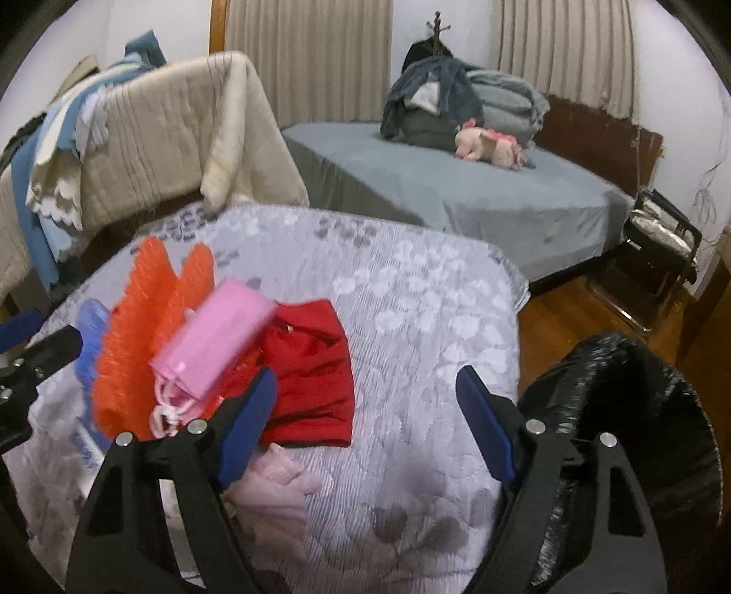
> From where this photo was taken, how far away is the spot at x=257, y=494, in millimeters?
97 mm
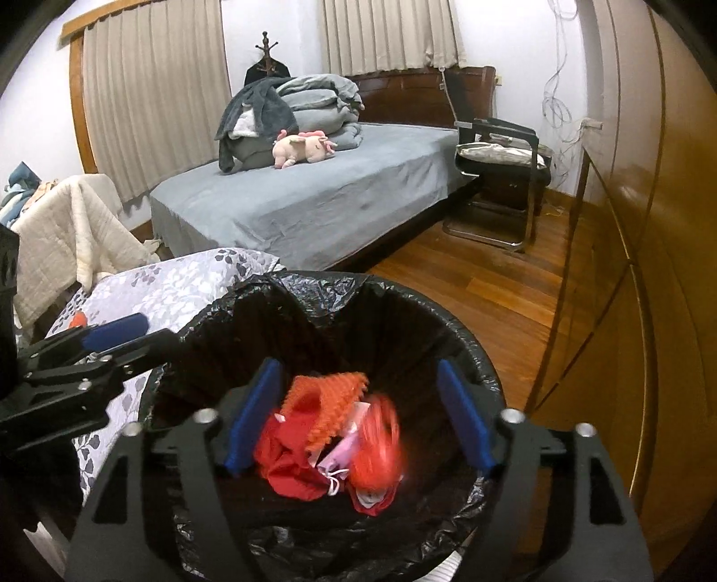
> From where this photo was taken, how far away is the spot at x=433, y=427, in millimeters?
249 mm
